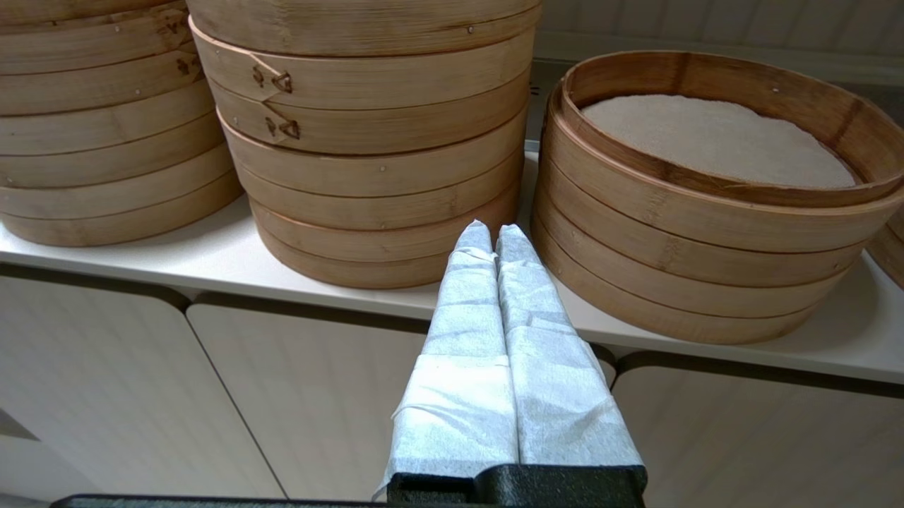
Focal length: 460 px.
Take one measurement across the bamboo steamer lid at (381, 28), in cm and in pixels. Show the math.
Physical span ~ 23.2 cm
Opposite edges: (199, 28), (527, 28)
Span in pixels = 527 - 199 = 328 px
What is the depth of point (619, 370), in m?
0.411
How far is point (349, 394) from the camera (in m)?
0.520
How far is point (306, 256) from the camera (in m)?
0.407
